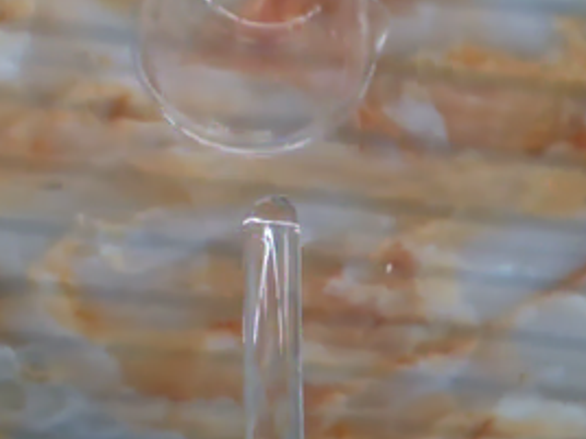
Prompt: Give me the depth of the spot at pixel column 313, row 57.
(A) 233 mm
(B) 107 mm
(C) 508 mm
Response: C

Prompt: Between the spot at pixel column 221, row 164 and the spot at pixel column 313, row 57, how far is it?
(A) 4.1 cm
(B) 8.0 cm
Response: B

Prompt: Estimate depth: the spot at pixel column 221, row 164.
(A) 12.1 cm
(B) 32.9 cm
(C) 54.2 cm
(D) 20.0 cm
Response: C

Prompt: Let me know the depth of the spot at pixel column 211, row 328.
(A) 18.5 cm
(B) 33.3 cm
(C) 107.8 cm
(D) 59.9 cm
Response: D

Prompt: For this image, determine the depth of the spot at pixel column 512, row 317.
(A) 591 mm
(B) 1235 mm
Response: A

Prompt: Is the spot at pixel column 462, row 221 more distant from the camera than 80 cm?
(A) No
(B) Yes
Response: A

